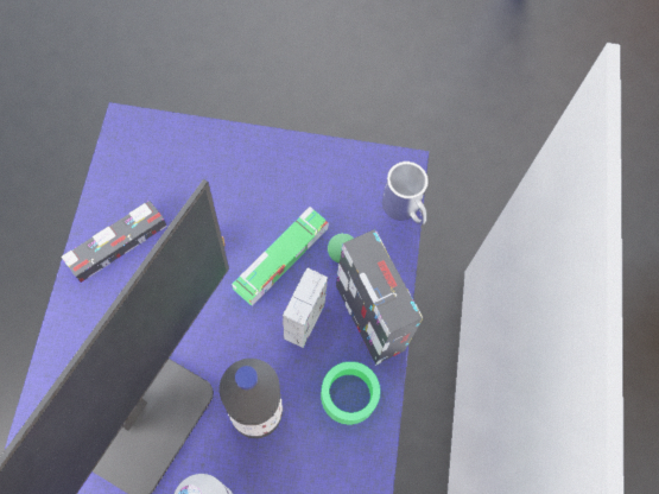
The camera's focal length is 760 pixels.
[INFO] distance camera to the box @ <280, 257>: 1.4 m.
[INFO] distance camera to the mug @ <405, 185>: 1.5 m.
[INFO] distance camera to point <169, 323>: 1.2 m.
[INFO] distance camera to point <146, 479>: 1.3 m.
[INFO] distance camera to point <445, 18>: 2.5 m.
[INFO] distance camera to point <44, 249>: 2.2 m.
